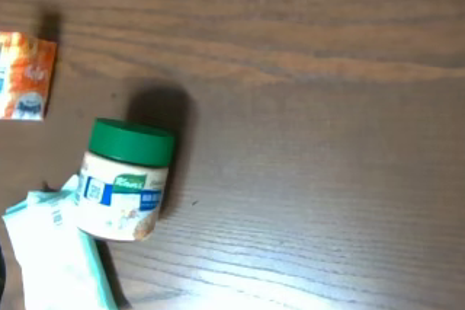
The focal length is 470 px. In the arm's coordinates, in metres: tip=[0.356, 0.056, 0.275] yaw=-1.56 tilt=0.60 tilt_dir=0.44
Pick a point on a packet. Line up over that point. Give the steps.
Packet: at (19, 76)
Where the gripper would land: (335, 178)
Offset right in the picture ≈ -0.261 m
Offset up in the picture ≈ 0.084 m
Picture right, in the arm's axes = (cos(yaw), sin(yaw)) = (cos(-1.56), sin(-1.56)) = (0.011, -1.000)
Picture up, in the arm's axes = (-sin(yaw), cos(yaw)) = (1.000, 0.011)
Move = offset right · picture right + offset up · picture up = -0.261 · (0.011, -1.000) + 0.084 · (1.000, 0.011) = (0.081, 0.262) m
Target = tip + move = (0.356, 0.056) + (0.081, 0.262) = (0.437, 0.318) m
Distance to move = √(0.081² + 0.262²) = 0.274 m
Lined up to begin with (within 0.02 m)? 0.274 ≥ 0.02, so no
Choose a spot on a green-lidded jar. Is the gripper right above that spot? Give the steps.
Green-lidded jar: at (128, 156)
Where the gripper would land: (335, 178)
Offset right in the picture ≈ -0.145 m
Offset up in the picture ≈ 0.017 m
Picture right, in the arm's axes = (cos(yaw), sin(yaw)) = (cos(-1.56), sin(-1.56)) = (0.011, -1.000)
Picture up, in the arm's axes = (-sin(yaw), cos(yaw)) = (1.000, 0.011)
Move = offset right · picture right + offset up · picture up = -0.145 · (0.011, -1.000) + 0.017 · (1.000, 0.011) = (0.015, 0.145) m
Target = tip + move = (0.356, 0.056) + (0.015, 0.145) = (0.371, 0.201) m
Distance to move = √(0.015² + 0.145²) = 0.146 m
Lined up (within 0.02 m)? 0.146 ≥ 0.02, so no
